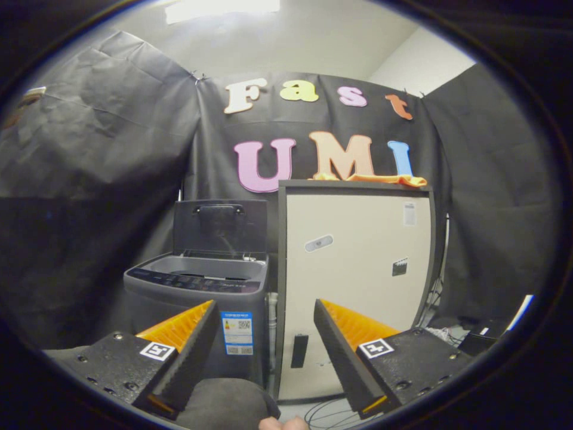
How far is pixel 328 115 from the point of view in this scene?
2.952ft

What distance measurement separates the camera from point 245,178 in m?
0.904

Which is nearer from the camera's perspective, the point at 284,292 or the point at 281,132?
the point at 284,292

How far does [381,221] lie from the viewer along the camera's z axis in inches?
14.08

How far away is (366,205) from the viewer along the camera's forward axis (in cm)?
35.9

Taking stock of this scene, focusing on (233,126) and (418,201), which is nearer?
(418,201)

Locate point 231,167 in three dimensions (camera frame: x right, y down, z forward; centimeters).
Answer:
(-26.3, -26.9, 90.6)

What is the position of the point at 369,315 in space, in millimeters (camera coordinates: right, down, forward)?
(183, 242, 341)

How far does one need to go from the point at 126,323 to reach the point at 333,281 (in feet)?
2.468

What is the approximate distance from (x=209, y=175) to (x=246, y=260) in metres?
0.542

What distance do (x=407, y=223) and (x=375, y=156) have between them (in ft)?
2.175

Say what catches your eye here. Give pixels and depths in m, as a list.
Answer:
- orange garment (374, 177): 0.366 m
- grey top-loading washing machine (197, 292): 0.336 m
- tall cream cabinet (357, 263): 0.352 m

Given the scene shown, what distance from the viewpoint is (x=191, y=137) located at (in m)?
0.831

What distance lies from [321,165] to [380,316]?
29.31 inches

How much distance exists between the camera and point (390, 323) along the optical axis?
0.339 metres

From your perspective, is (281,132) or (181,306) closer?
(181,306)

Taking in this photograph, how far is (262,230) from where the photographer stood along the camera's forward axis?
26.02 inches

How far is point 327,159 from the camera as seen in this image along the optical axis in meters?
0.877
